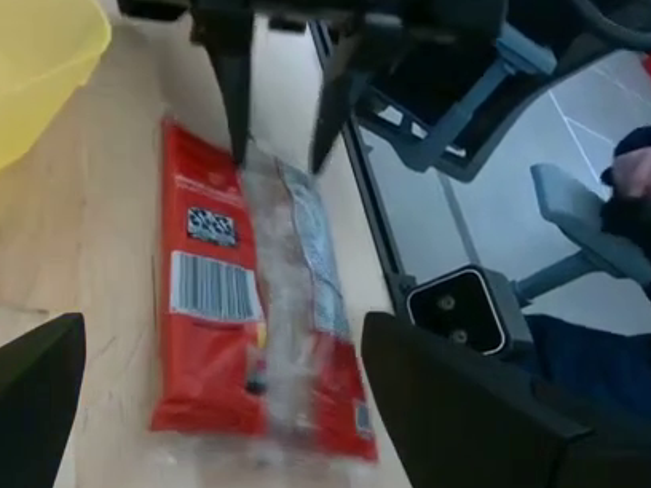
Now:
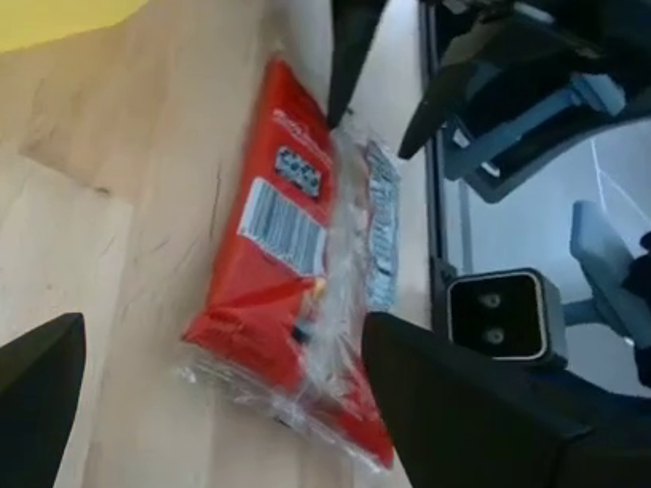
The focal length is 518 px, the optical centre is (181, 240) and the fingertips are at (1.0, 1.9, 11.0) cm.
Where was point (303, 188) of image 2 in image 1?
[220, 242]
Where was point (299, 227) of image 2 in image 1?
[226, 281]
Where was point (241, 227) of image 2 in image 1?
[172, 305]
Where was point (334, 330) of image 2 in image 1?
[290, 367]
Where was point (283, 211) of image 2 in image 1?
[206, 272]
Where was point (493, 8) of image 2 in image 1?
[348, 24]
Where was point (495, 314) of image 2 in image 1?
[453, 316]
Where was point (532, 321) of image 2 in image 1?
[487, 316]
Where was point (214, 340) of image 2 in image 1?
[179, 421]
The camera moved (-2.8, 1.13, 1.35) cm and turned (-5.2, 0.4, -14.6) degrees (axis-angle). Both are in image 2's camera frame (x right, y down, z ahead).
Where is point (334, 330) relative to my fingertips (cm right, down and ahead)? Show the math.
Match in image 1: (290, 367)
Lens distortion: small
With the camera's turn undone = (290, 367) rotated by (5.2, -0.4, 14.6) degrees = (255, 341)
Disparity in x = 255 − 334 = -79 px
Pixels from centre = 255 − 181 = 74 px
Depth = (focal length × move right − pixels from centre × move ahead) ÷ disparity = (518 × (-2.8) − 74 × 1.35) ÷ (-79) = (-1450.4 − 99.9) ÷ (-79) = -1550.3 ÷ (-79) = 19.6 cm
Right of the camera = (x − centre x) × depth ÷ focal length = (334 − 181) × 19.6 ÷ 518 = 5.8 cm
Down from the camera = (y − centre y) × depth ÷ focal length = (330 − 240) × 19.6 ÷ 518 = 3.4 cm
Offset = (right, down, depth) − fingertips = (5.8, 3.4, 19.6) − (1.0, 1.9, 11.0) = (4.8, 1.5, 8.6) cm
Between the fingers? no
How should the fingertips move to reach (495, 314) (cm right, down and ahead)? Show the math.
Match in image 1: (453, 316)
Lens distortion: small
With the camera's turn undone = (453, 316) rotated by (5.2, -0.4, 14.6) degrees = (423, 333)
Disparity in x = 423 − 495 = -72 px
Pixels from centre = 423 − 181 = 242 px
Depth = (focal length × move right − pixels from centre × move ahead) ÷ disparity = (518 × (-2.8) − 242 × 1.35) ÷ (-72) = (-1450.4 − 326.7) ÷ (-72) = -1777.1 ÷ (-72) = 24.7 cm
Right of the camera = (x − centre x) × depth ÷ focal length = (495 − 181) × 24.7 ÷ 518 = 15.0 cm
Down from the camera = (y − centre y) × depth ÷ focal length = (314 − 240) × 24.7 ÷ 518 = 3.5 cm
Offset = (right, down, depth) − fingertips = (15.0, 3.5, 24.7) − (1.0, 1.9, 11.0) = (14.0, 1.6, 13.7) cm
Between the fingers? no
